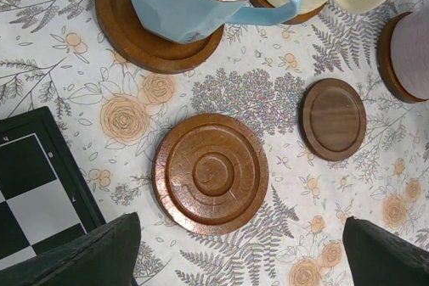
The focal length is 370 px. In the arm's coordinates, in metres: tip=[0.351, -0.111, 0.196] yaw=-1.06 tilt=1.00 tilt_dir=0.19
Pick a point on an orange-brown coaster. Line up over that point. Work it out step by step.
Orange-brown coaster: at (209, 174)
Spot straight below the gripper: (150, 212)
Offset right in the image ≈ 0.050 m
Offset up in the image ≈ 0.034 m
Image right, in the arm's axes = (cos(yaw), sin(yaw)) = (cos(-1.06), sin(-1.06)) = (0.489, -0.872)
Image up, in the arm's axes = (-sin(yaw), cos(yaw)) = (0.872, 0.489)
Move = offset right × image right + offset up × image up = 0.050 × (0.489, -0.872) + 0.034 × (0.872, 0.489) = (0.054, -0.027) m
New position = tip + move = (0.351, -0.111) + (0.054, -0.027) = (0.405, -0.138) m
Distance to move = √(0.054² + (-0.027)²) = 0.060 m
Lined up before the move (within 0.02 m)? 0.060 ≥ 0.02, so no
